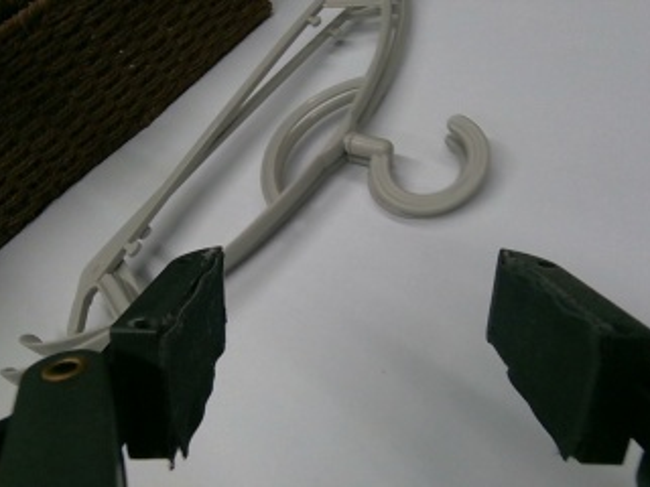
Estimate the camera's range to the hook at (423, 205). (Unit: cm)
I'd say 23.9 cm.
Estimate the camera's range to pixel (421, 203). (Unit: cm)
I'd say 24.0 cm.
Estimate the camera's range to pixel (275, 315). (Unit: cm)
I'd say 23.7 cm.
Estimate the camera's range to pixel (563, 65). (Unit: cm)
I'd say 27.4 cm.
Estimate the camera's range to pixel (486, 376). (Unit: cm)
I'd say 18.4 cm.
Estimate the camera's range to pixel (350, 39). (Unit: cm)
I'd say 37.7 cm.
